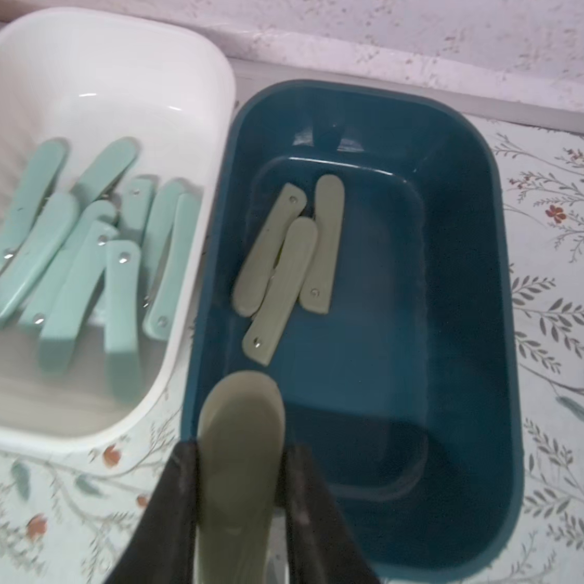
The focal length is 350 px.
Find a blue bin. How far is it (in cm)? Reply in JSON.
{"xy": [392, 372], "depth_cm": 23.8}
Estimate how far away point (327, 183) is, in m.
0.27
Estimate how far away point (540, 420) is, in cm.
23.6
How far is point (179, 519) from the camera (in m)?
0.07
